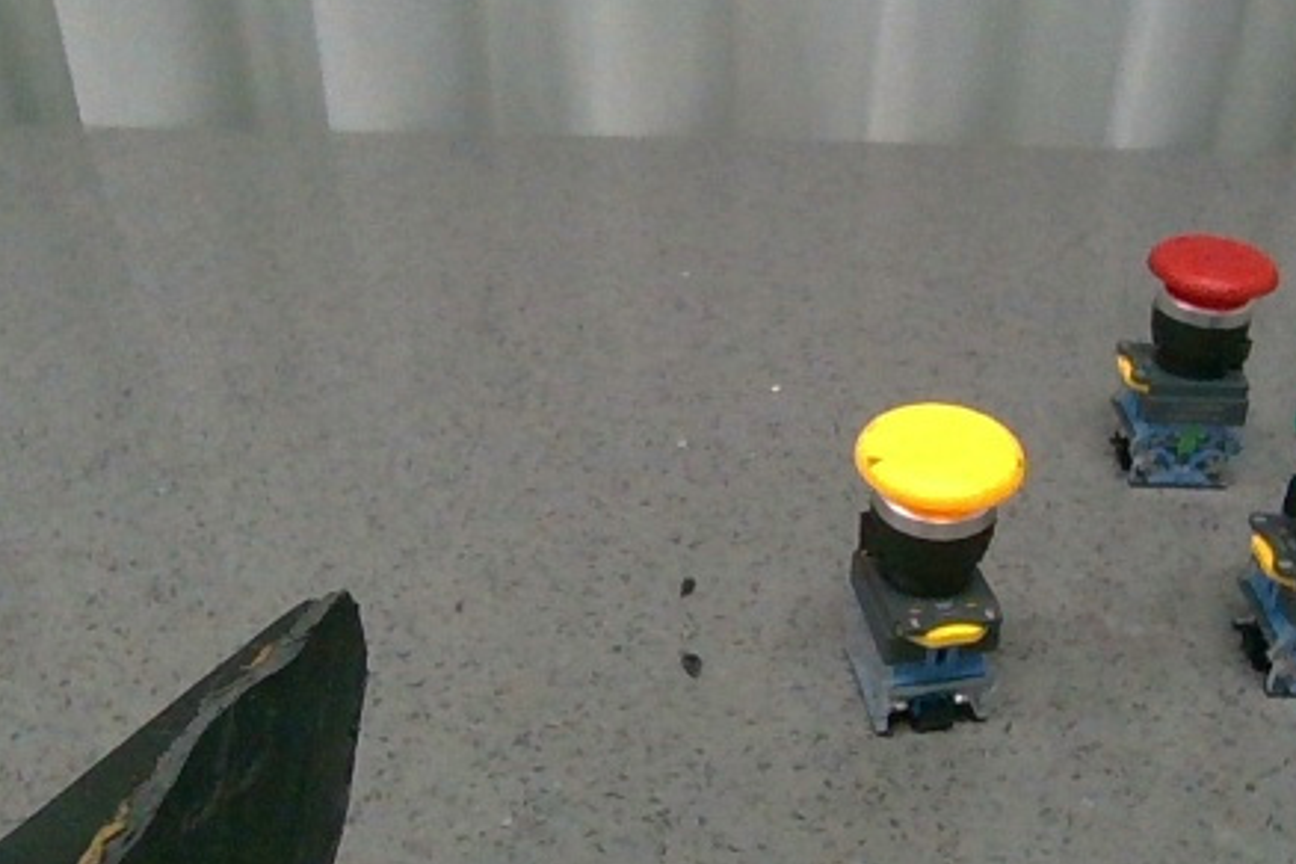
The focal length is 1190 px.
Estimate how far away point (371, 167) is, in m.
0.66
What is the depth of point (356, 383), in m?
0.44
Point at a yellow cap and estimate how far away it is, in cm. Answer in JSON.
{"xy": [945, 460], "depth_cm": 26.8}
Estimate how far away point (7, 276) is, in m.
0.52
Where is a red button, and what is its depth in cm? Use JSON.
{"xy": [1214, 273], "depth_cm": 35.6}
